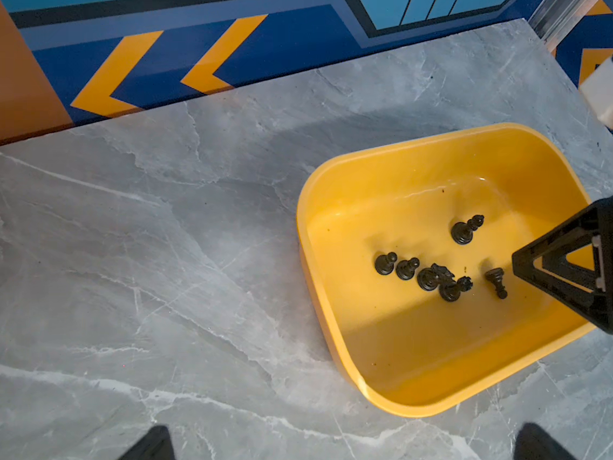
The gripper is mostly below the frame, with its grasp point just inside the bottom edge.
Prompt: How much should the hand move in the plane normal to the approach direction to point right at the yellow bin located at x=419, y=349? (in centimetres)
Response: You'd move 5.9 centimetres right and 11.1 centimetres down.

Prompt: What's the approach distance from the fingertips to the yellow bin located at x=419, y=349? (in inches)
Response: About 6.1 inches along the axis.

